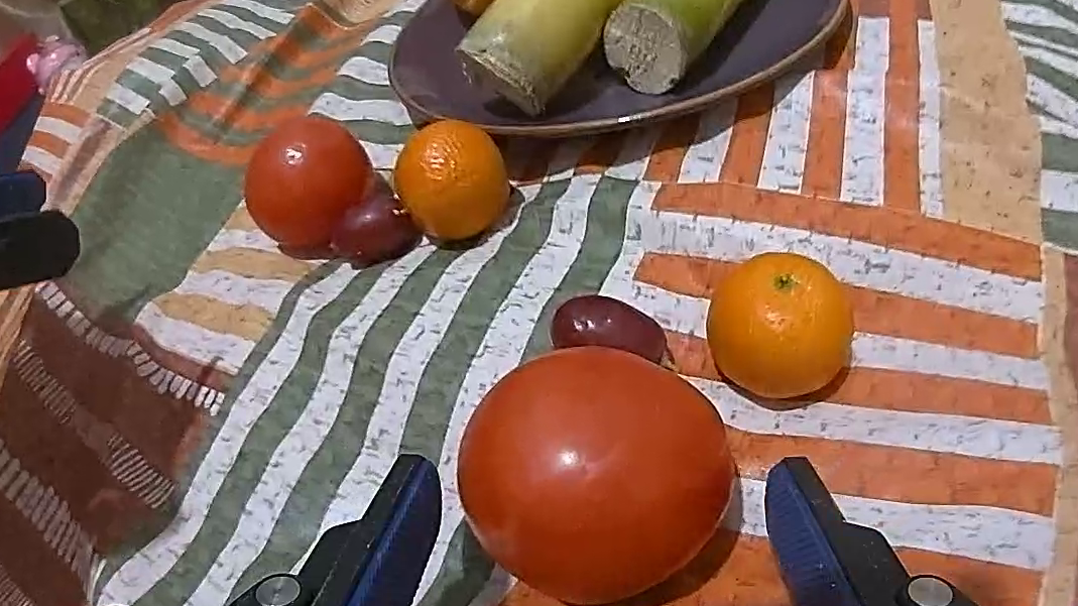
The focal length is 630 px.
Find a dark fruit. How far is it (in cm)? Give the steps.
Pixel: (592, 320)
Edge pixels: (552, 317), (665, 334)
Span in the image = sqrt((665 - 552)^2 + (334 - 317)^2) = 114 px
Real span ≈ 2.7 cm
Depth = focal length * real span / span in the image = 630 * 2.7 / 114 = 14.9 cm
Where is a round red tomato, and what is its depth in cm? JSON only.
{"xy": [597, 470], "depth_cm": 10.0}
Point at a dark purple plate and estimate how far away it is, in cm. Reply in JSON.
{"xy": [794, 10], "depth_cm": 20.7}
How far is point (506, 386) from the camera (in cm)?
11.5
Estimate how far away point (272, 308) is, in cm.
18.8
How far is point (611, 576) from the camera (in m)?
0.10
